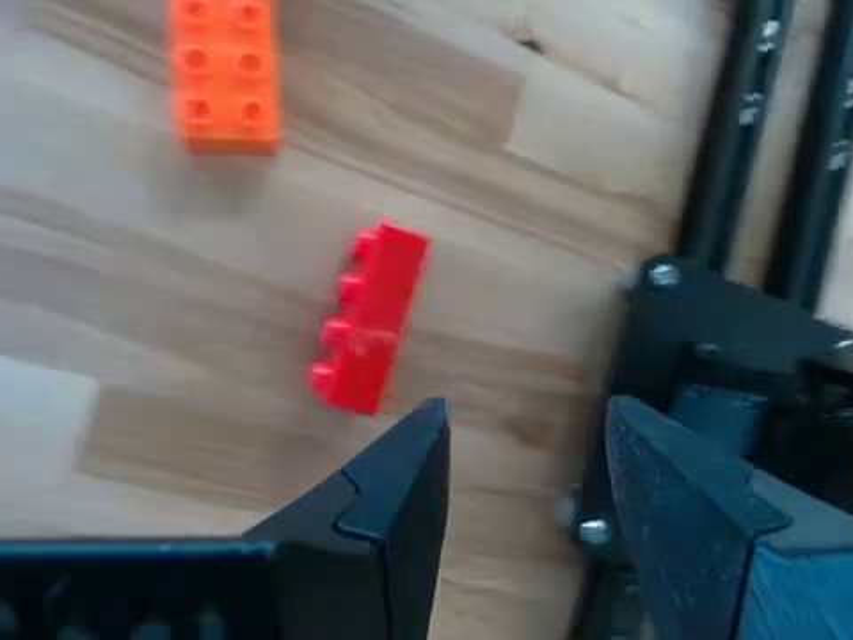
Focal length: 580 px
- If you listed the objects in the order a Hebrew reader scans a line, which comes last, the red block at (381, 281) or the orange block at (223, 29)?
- the orange block
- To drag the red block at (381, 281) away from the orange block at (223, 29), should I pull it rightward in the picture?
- yes
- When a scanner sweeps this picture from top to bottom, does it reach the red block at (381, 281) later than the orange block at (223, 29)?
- yes
